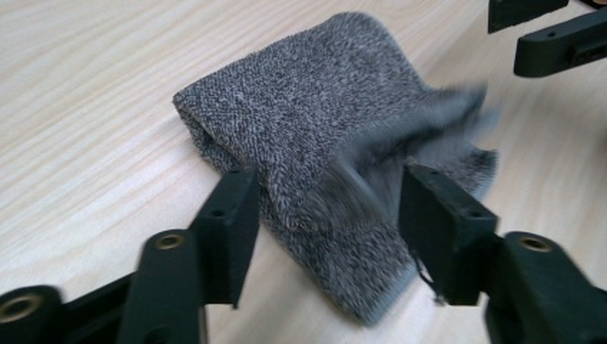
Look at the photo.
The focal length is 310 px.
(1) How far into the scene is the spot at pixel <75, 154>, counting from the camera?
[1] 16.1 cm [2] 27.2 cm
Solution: 1
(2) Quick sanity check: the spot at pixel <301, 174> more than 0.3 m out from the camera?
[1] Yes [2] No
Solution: 2
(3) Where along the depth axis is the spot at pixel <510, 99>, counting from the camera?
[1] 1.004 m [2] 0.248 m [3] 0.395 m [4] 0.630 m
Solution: 2
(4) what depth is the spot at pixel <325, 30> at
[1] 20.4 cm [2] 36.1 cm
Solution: 1
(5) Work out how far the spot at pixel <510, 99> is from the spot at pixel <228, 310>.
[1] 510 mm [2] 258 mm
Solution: 2
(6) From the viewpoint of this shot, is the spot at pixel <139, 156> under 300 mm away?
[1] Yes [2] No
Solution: 1
